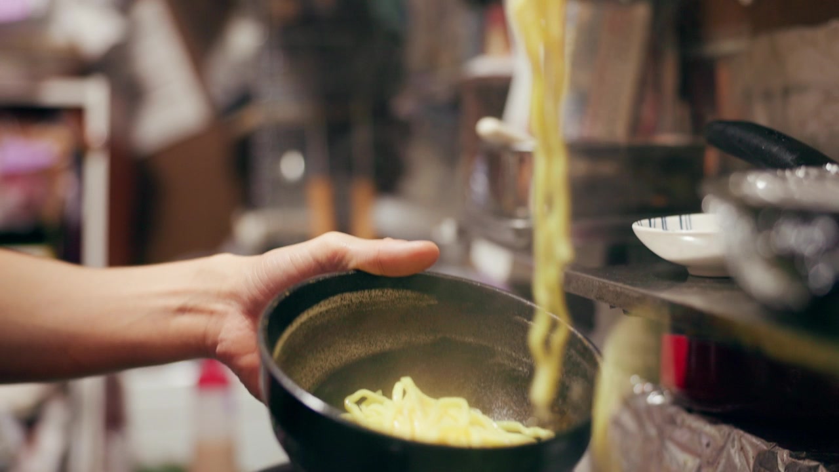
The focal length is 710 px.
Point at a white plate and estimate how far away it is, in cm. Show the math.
Position in the image: (685, 242)
Edges: (635, 221), (724, 257)
Size in the image = √((724 - 635)² + (257 - 221)²) = 96 px
True size ≈ 6.7 cm
Depth = focal length × true size / size in the image = 710 × 6.7 / 96 = 49.6 cm
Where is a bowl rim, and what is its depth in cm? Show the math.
Position in the image: (337, 413)
Edges: (259, 350), (594, 388)
Size in the image = √((594 - 259)² + (388 - 350)²) = 337 px
True size ≈ 17.9 cm
Depth = focal length × true size / size in the image = 710 × 17.9 / 337 = 37.7 cm
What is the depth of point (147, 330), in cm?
63.7
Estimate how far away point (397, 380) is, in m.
0.54
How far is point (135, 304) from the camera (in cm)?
65.1
